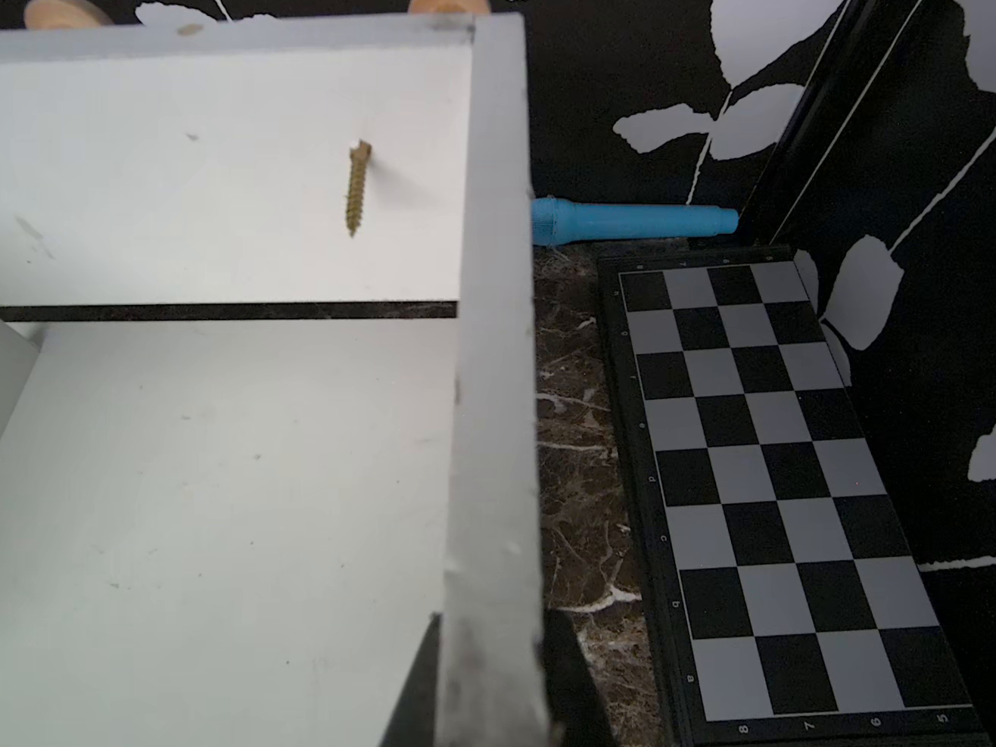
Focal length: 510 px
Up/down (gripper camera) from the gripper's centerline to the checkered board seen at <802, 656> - Down
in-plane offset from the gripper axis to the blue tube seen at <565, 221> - 67mm right, 42mm down
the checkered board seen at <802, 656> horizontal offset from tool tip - 192mm right
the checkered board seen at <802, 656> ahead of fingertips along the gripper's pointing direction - 144mm
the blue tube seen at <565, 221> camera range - 508mm
